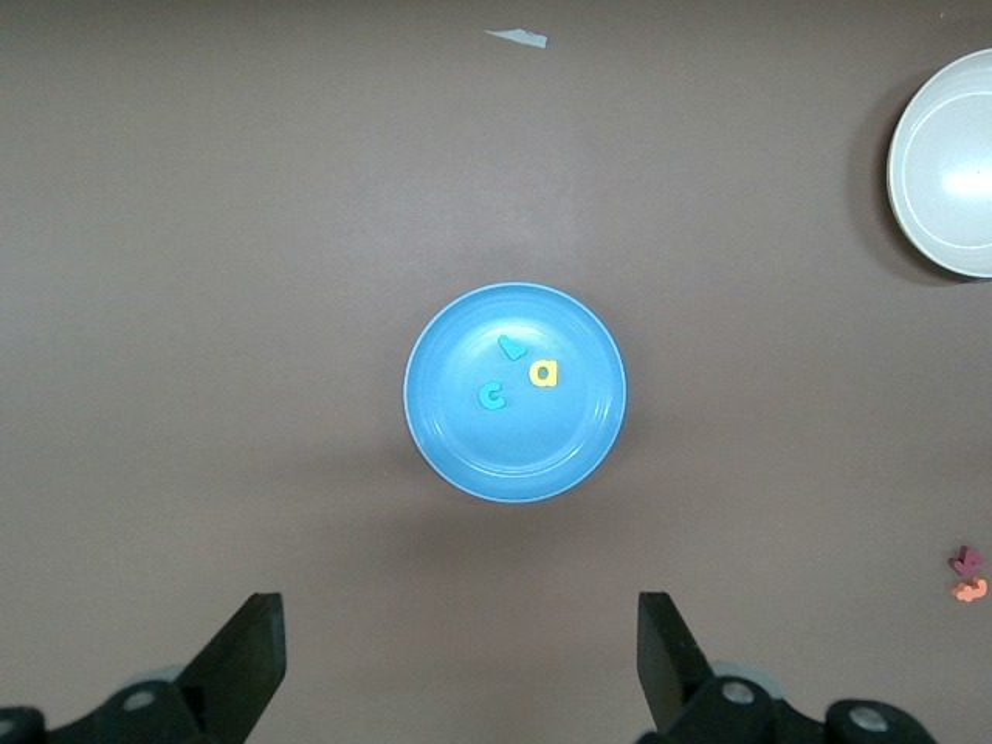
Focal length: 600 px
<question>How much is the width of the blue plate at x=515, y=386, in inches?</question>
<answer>7.8</answer>
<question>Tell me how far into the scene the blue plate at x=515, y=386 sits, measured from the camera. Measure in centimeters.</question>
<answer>55.4</answer>
